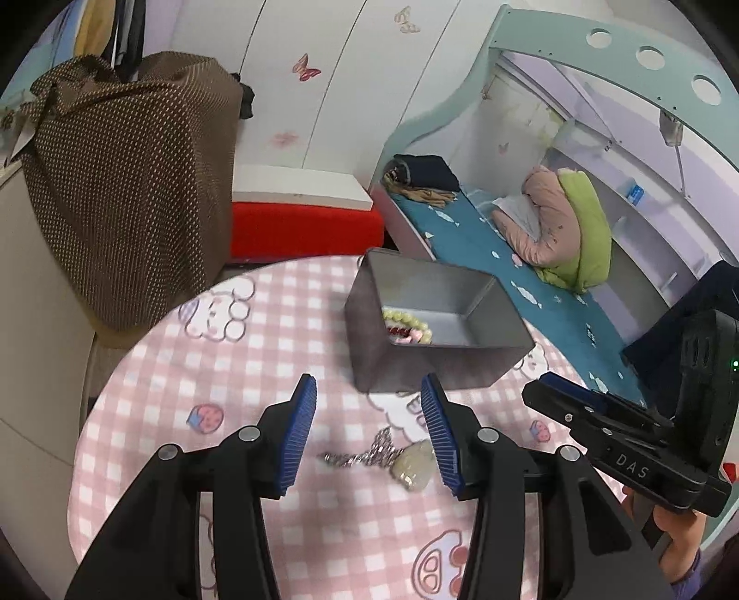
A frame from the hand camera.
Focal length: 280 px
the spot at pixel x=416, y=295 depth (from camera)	278 millimeters
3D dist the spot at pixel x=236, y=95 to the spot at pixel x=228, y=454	896 millimeters
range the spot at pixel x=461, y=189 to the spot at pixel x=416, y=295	1582 millimeters
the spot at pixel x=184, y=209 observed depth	471 millimeters
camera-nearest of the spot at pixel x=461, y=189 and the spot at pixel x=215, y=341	the spot at pixel x=215, y=341
